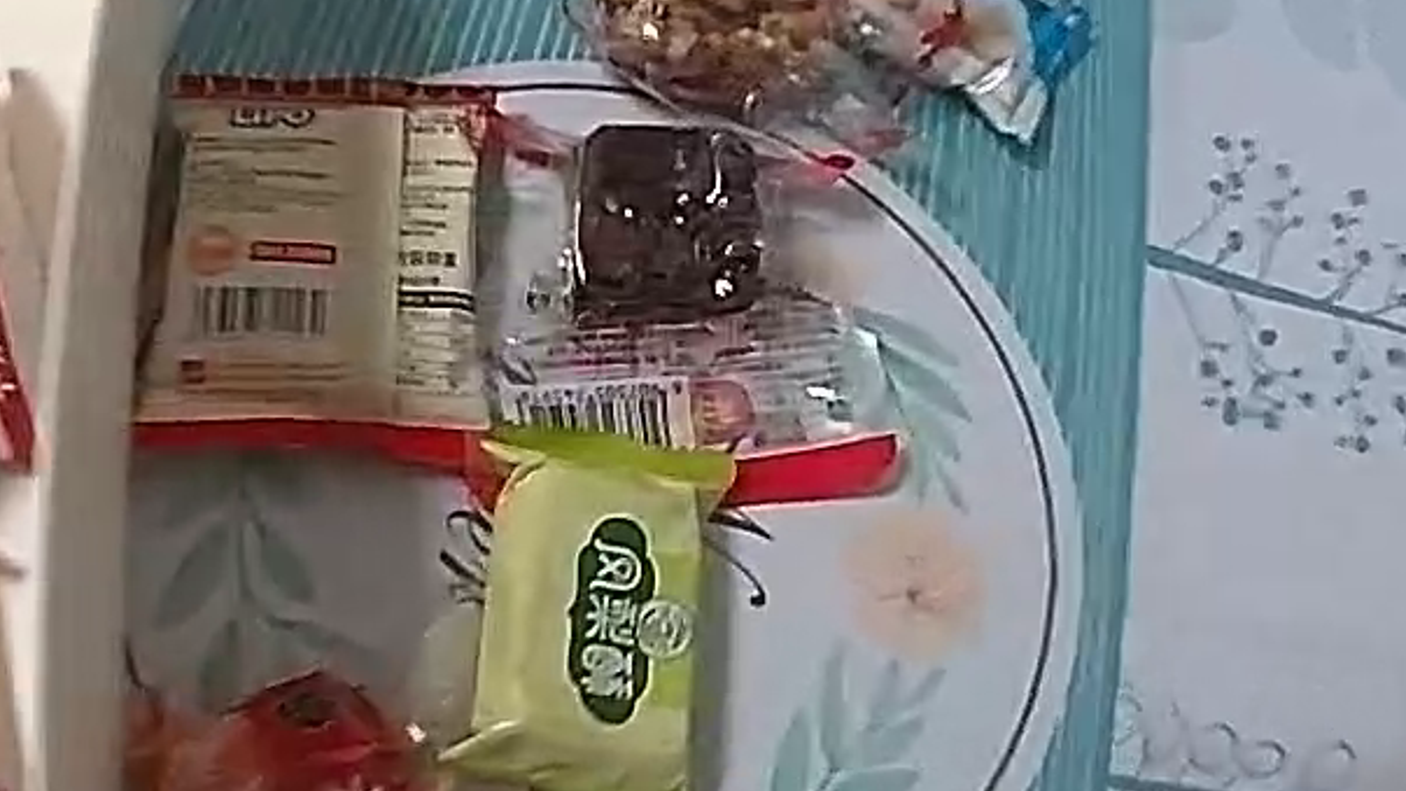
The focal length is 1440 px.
Shove the blue-white candy located at (950, 26) toward the nut bar: does it go right or left in this picture? left
If the photo were cut vertically halfway between the nut bar and the blue-white candy located at (950, 26), would the nut bar be on the right or left piece? left
Looking from the camera, should the label 'the red-edged packet located at (306, 274) is on the left of the dark brownie' be rejected? no
In a per-half count of items, which half's total, right or left, does the red-edged packet located at (306, 274) not add to? right
